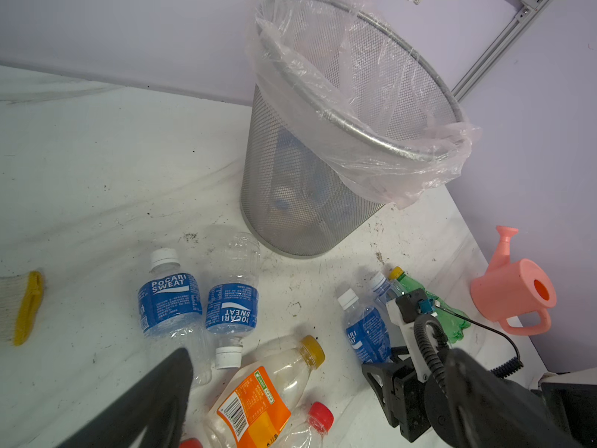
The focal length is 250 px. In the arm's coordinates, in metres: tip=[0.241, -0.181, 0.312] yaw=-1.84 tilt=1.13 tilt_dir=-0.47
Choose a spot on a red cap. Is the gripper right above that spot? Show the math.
Red cap: pixel (319, 414)
Going straight down, the gripper lands at: (228, 399)
Gap right in the image ~ 0.112 m
Gap up in the image ~ -0.015 m
Image right, in the arm's axes = (cos(yaw), sin(yaw)) = (cos(-1.84), sin(-1.84)) = (-0.266, -0.964)
Image up, in the arm's axes = (-sin(yaw), cos(yaw)) = (0.964, -0.266)
Move = gap right * image right + gap up * image up = 0.112 * (-0.266, -0.964) + (-0.015) * (0.964, -0.266) = (-0.044, -0.104) m
New position = tip + move = (0.241, -0.181) + (-0.044, -0.104) = (0.197, -0.285) m
Length of the move = sqrt((-0.044)**2 + (-0.104)**2) = 0.113 m
Lined up (within 0.02 m)? 0.113 >= 0.02, so no
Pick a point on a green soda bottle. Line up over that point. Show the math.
Green soda bottle: pixel (453, 324)
Going straight down, the gripper lands at: (228, 399)
Gap right in the image ~ 0.350 m
Gap up in the image ~ 0.102 m
Image right, in the arm's axes = (cos(yaw), sin(yaw)) = (cos(-1.84), sin(-1.84)) = (-0.266, -0.964)
Image up, in the arm's axes = (-sin(yaw), cos(yaw)) = (0.964, -0.266)
Move = gap right * image right + gap up * image up = 0.350 * (-0.266, -0.964) + 0.102 * (0.964, -0.266) = (0.005, -0.365) m
New position = tip + move = (0.241, -0.181) + (0.005, -0.365) = (0.246, -0.546) m
Length of the move = sqrt(0.005**2 + (-0.365)**2) = 0.365 m
Lined up before moving (within 0.02 m)? 0.365 >= 0.02, so no
